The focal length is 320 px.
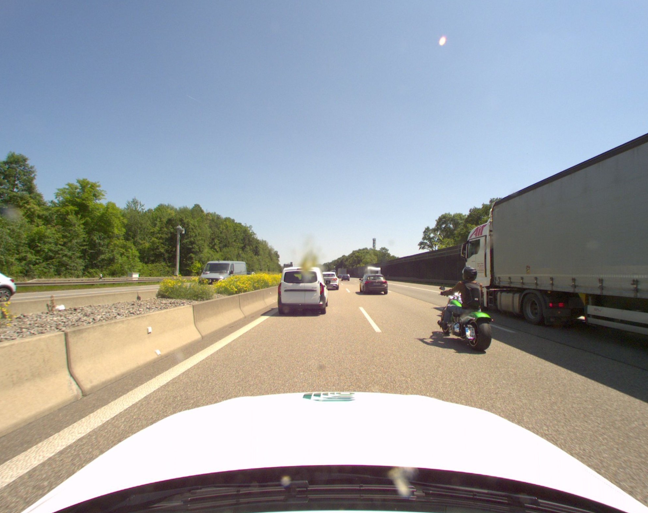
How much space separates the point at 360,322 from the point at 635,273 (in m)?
6.38

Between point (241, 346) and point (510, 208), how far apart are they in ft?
30.7

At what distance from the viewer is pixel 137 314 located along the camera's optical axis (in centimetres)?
653

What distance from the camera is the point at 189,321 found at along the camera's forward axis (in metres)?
7.16

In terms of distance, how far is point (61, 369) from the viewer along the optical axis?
3797 mm

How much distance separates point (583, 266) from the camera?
731 centimetres

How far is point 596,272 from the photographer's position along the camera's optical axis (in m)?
6.95

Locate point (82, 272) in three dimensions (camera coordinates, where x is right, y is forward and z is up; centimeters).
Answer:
(-2755, 3615, -191)

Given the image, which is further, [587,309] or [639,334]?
[587,309]

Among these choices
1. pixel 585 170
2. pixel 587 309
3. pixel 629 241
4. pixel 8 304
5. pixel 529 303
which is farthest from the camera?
pixel 529 303

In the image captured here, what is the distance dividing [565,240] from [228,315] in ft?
30.7

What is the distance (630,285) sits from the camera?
20.0 feet

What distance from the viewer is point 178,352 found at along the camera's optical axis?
20.4 feet

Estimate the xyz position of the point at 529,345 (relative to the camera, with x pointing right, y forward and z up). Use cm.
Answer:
(430, 658, -185)

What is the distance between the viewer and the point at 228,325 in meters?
9.16

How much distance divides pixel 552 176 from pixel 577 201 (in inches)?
45.6

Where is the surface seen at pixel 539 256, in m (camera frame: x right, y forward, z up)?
(6.01, 8.89, -0.02)

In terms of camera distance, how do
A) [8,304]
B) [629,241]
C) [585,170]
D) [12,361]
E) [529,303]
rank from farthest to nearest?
[529,303], [585,170], [629,241], [8,304], [12,361]

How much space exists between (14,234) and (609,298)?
43.5 metres

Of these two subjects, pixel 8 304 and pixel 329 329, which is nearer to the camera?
pixel 8 304

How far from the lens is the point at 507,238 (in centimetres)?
1071

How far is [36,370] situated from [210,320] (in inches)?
193
